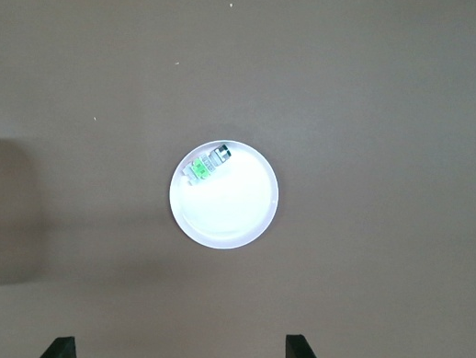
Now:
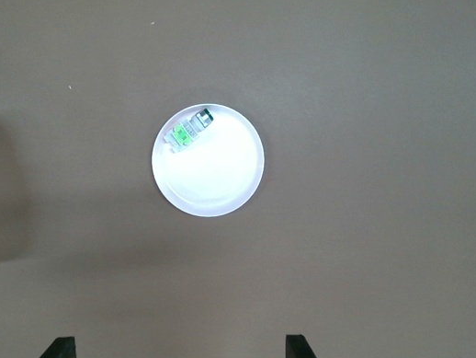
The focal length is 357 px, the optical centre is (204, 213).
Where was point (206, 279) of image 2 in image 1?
[216, 310]
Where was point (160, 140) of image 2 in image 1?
[178, 173]
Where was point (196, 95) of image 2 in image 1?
[215, 131]
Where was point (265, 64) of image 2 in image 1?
[281, 106]
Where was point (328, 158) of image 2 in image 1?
[339, 197]
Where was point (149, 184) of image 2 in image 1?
[165, 214]
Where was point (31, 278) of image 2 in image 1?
[42, 302]
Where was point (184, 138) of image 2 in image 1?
[202, 172]
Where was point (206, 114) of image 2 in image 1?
[224, 150]
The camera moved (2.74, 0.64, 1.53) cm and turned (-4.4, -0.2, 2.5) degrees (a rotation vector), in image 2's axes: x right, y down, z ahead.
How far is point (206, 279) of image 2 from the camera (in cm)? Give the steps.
Match in image 1: (216, 310)
Lens distortion: small
Without the rotation = (216, 310) rotated by (4.4, 0.2, -2.5) degrees = (221, 280)
Shift in x = 221 - 206 = 15 px
Pixels from centre = 221 - 204 = 17 px
Depth = (focal length × move right - pixels from centre × move ahead) / shift = (357 × 2.74 - 17 × 1.53) / 15 = (978.18 - 26.01) / 15 = 952.17 / 15 = 63.5 cm
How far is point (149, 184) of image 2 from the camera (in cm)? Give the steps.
Match in image 1: (165, 214)
Lens distortion: small
Without the rotation = (165, 214) rotated by (4.4, 0.2, -2.5) degrees = (166, 188)
Shift in x = 166 - 149 = 17 px
Pixels from centre = 166 - 204 = -38 px
Depth = (focal length × move right - pixels from centre × move ahead) / shift = (357 × 2.74 - (-38) × 1.53) / 17 = (978.18 - (-58.14)) / 17 = 1036.32 / 17 = 61.0 cm
